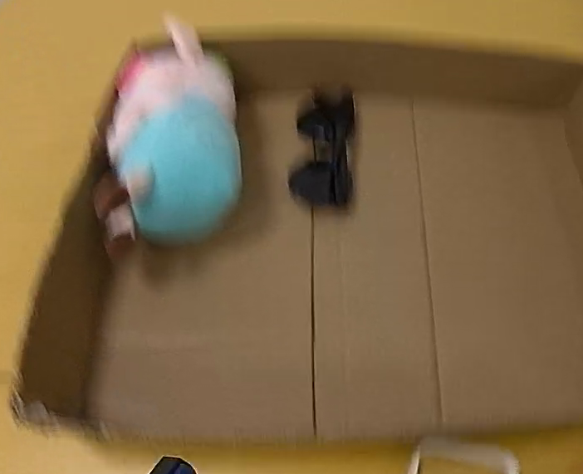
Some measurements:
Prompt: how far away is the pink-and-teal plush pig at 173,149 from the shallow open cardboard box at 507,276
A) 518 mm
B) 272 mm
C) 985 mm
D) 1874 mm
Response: B

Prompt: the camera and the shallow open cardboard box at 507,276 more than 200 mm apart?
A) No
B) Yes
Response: B

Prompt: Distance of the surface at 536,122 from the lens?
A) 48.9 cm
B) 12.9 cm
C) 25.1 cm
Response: A

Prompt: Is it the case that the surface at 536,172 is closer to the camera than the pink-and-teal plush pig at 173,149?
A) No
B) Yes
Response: A

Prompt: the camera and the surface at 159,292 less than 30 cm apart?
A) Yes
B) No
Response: B

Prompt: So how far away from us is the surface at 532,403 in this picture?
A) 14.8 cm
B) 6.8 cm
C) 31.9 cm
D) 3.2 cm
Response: C

